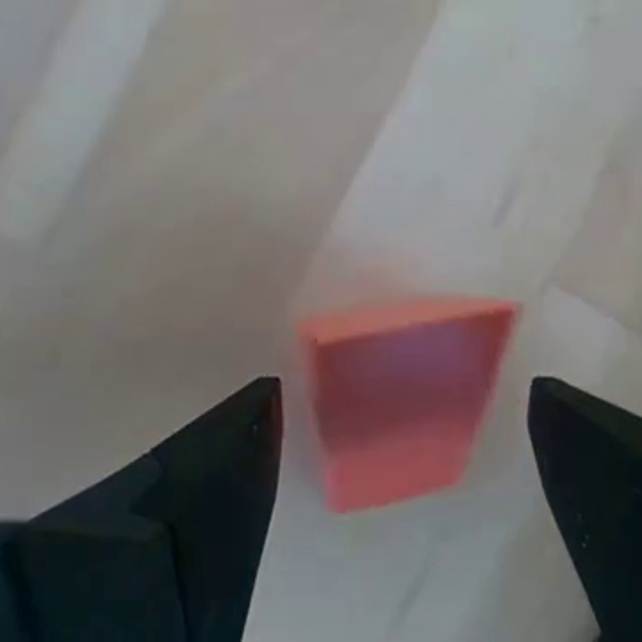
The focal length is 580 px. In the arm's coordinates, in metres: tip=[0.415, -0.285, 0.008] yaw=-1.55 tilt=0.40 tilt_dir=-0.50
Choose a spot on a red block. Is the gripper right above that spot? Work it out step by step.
Red block: pixel (403, 359)
Where the gripper would land: (393, 414)
Error right in the image ~ 0.001 m
Error up in the image ~ 0.011 m
Image right, in the arm's axes = (cos(yaw), sin(yaw)) = (cos(-1.55), sin(-1.55)) = (0.021, -1.000)
Image up, in the arm's axes = (-sin(yaw), cos(yaw)) = (1.000, 0.021)
Move = error right * image right + error up * image up = 0.001 * (0.021, -1.000) + 0.011 * (1.000, 0.021) = (0.011, -0.001) m
Target = tip + move = (0.415, -0.285) + (0.011, -0.001) = (0.426, -0.286) m
Length of the move = sqrt(0.011**2 + (-0.001)**2) = 0.011 m
Lined up (within 0.02 m)? 0.011 < 0.02, so yes
